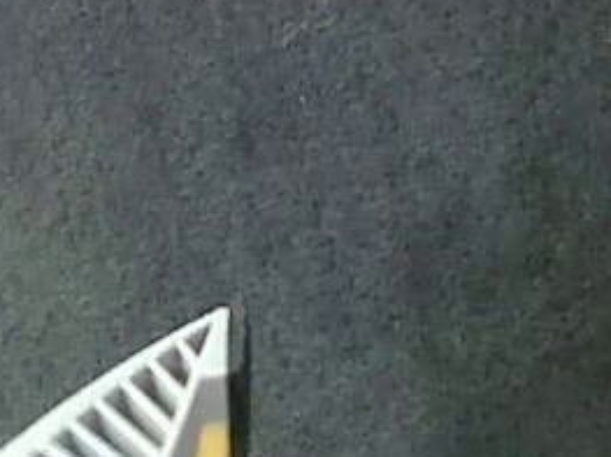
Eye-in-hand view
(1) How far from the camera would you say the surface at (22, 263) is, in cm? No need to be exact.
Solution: 19 centimetres.
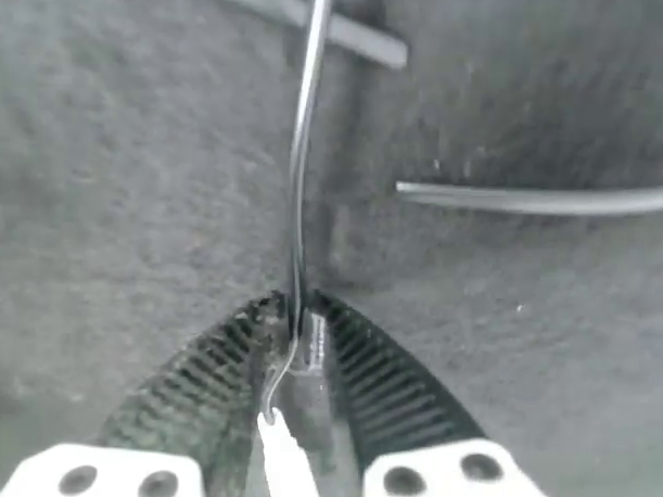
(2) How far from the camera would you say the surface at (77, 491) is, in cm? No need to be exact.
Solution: 8 centimetres.
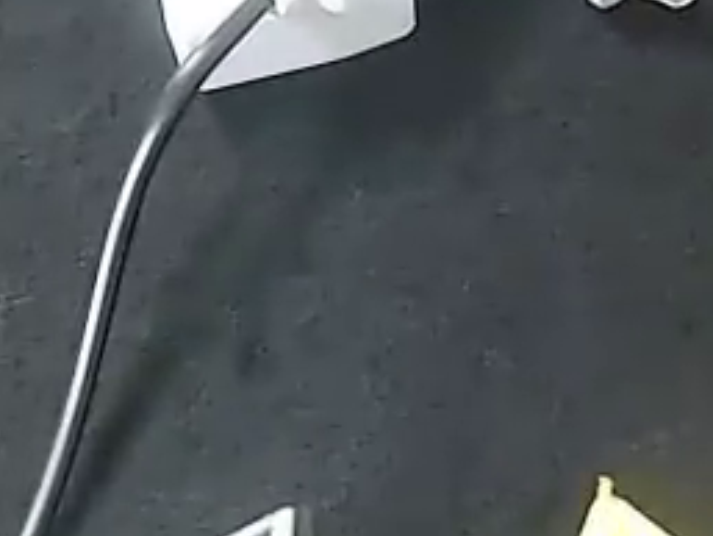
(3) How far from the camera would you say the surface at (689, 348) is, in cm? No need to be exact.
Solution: 23 centimetres.
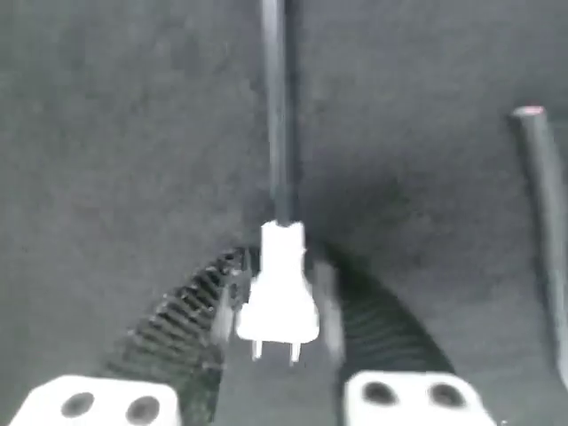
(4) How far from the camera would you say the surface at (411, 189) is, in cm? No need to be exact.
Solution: 11 centimetres.
